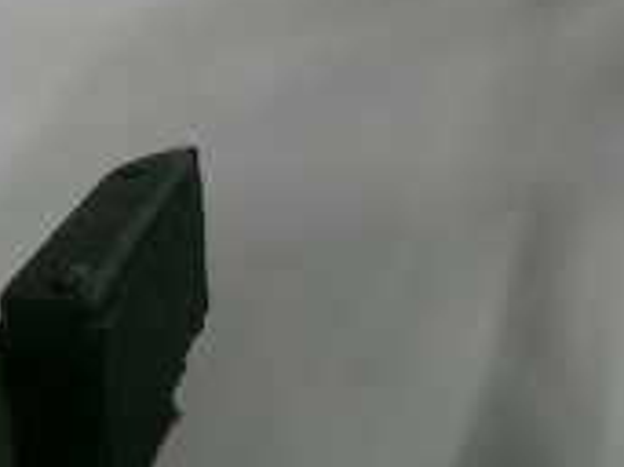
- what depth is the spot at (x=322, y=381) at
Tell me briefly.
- Close to 14.7 centimetres.
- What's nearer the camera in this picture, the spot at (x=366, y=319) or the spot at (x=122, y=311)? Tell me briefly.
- The spot at (x=122, y=311) is in front.
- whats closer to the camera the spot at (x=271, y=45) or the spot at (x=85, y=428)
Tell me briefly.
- Closer: the spot at (x=85, y=428)
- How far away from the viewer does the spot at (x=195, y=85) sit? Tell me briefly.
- The camera is 18.9 centimetres from the spot at (x=195, y=85).
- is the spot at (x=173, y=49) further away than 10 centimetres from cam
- yes
